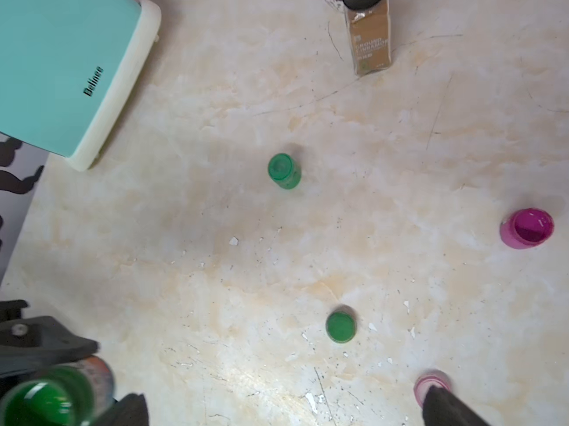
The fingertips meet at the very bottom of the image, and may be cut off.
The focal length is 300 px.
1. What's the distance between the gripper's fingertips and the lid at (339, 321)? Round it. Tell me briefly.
The lid at (339, 321) lies roughly 24 centimeters from the fingertips.
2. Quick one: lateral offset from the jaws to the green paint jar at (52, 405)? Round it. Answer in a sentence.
In the left-right direction, the green paint jar at (52, 405) is displaced from the claw by 10 centimeters left.
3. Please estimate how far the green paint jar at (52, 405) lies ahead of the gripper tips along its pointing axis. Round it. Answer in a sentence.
The fingertips would draw level with the green paint jar at (52, 405) after a forward move of 2 centimeters.
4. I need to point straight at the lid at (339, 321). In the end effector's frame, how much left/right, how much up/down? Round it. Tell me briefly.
The gripper should go 6 centimeters right and 13 centimeters down.
